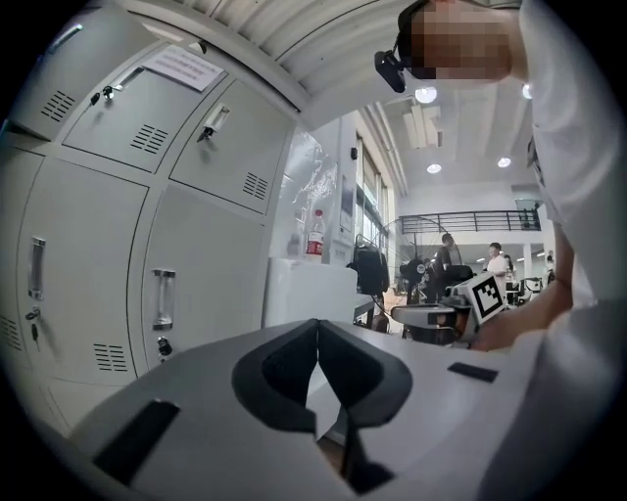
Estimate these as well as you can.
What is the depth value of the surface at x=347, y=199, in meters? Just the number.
1.783

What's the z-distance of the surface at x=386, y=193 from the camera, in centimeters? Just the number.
505.2

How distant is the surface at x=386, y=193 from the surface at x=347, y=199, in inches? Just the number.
167.1

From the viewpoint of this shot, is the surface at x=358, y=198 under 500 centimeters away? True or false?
true

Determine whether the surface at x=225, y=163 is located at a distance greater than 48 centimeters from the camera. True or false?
false

